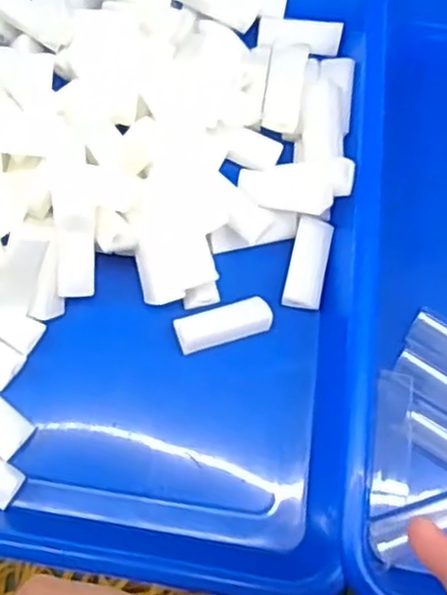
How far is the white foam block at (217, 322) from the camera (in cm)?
34.7
